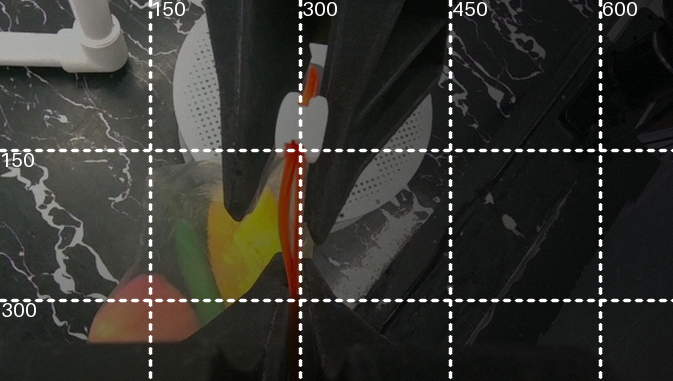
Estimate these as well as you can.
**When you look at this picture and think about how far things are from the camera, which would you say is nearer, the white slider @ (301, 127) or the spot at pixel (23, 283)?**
white slider @ (301, 127)

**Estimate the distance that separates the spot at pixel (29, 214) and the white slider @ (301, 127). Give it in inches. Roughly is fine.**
12

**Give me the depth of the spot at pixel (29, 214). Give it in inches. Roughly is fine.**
13

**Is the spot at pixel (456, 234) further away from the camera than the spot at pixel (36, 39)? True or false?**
true

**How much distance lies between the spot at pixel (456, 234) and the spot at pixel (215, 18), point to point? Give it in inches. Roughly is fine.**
14

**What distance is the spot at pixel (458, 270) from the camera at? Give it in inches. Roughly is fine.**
16

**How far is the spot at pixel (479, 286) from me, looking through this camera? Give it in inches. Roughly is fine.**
16

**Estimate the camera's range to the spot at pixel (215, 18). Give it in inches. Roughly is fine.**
5

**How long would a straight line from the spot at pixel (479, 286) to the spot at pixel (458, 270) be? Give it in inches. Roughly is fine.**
1

